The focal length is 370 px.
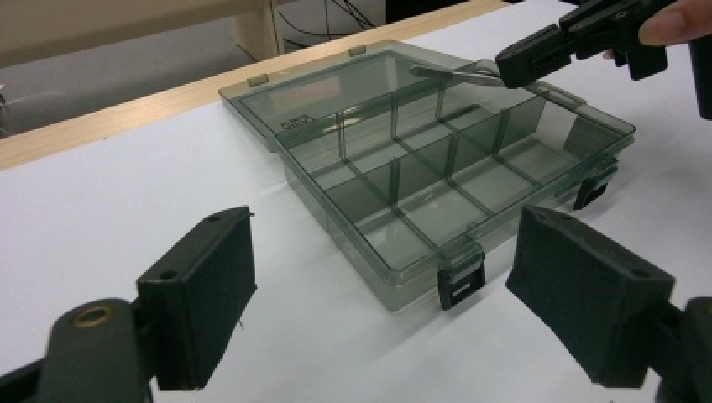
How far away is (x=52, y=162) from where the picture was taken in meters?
0.288

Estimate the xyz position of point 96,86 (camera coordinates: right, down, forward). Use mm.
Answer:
(-1261, -562, 1756)

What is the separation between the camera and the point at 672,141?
0.295m

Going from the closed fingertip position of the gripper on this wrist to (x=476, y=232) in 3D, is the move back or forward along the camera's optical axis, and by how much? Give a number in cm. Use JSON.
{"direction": "forward", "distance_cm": 7.0}

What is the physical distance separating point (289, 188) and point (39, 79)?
88.29 inches

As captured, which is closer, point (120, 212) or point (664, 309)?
point (664, 309)

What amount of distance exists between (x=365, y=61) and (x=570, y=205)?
0.839 feet

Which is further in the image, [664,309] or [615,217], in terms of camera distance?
[615,217]

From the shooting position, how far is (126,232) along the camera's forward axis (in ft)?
0.773

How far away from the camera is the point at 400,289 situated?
175 mm

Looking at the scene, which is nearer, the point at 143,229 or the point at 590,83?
the point at 143,229

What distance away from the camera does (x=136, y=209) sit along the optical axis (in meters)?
0.251

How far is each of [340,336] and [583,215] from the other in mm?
179

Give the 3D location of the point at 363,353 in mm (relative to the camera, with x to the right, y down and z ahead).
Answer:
(4, 75, 180)

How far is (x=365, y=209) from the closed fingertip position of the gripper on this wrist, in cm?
11.7

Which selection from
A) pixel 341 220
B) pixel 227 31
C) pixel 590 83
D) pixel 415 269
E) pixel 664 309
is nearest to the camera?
pixel 664 309

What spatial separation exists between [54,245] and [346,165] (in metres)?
0.198

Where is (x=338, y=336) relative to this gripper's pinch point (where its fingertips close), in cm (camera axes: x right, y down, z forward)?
(-1.9, 6.2, 7.3)

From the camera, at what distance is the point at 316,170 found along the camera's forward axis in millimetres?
273

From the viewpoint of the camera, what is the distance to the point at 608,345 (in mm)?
73

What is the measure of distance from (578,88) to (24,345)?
1.521ft

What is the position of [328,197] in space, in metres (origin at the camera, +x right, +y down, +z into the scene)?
(-0.015, -0.003, 0.202)

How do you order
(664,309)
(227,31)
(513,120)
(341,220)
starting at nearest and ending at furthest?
(664,309) < (341,220) < (513,120) < (227,31)

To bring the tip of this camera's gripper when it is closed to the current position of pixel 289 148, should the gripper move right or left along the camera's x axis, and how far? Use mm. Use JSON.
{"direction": "left", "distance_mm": 56}

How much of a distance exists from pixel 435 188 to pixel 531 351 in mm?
117

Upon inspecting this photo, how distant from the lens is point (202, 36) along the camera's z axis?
216.9cm

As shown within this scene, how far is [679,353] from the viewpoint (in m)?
0.063
